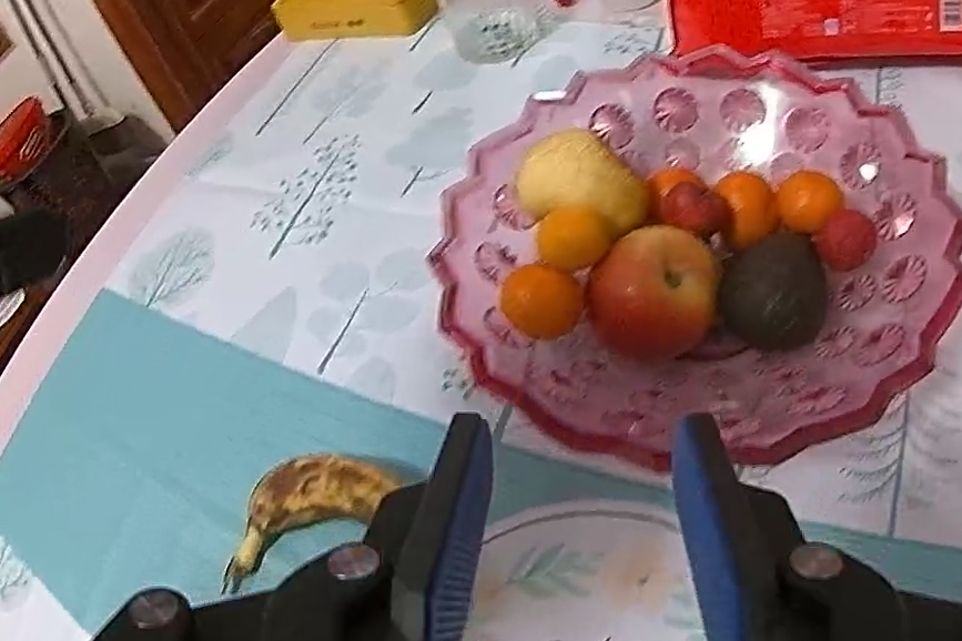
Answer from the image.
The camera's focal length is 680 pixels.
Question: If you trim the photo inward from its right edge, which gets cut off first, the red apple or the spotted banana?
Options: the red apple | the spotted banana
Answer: the red apple

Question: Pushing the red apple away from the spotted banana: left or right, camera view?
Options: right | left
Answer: right

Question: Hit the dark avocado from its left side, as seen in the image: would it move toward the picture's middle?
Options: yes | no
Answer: no

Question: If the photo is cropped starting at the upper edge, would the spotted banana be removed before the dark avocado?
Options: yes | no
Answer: no

